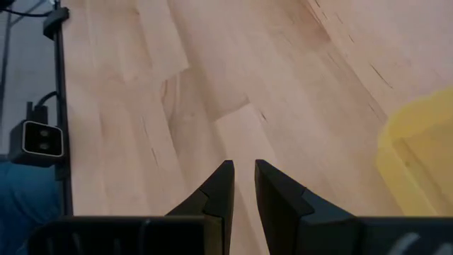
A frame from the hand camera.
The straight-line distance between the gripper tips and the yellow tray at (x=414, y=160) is 138mm.
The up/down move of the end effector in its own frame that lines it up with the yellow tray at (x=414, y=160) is 23mm down.
